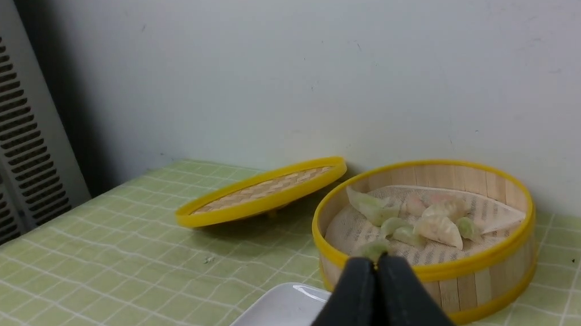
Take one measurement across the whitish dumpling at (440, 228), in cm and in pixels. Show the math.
Physical size ≈ 5.3 cm
Opposite edges: (418, 221), (461, 235)
Apparent size = √((461 - 418)² + (235 - 221)²) = 45 px
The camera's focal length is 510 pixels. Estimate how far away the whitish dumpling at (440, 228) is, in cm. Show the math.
Depth = focal length · physical size / apparent size = 510 · 5.3 / 45 = 60.1 cm
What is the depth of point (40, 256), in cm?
80.6
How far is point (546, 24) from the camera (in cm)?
59.3
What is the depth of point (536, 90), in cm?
62.9
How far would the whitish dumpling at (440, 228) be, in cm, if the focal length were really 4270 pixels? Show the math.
Depth = focal length · physical size / apparent size = 4270 · 5.3 / 45 = 502.9 cm
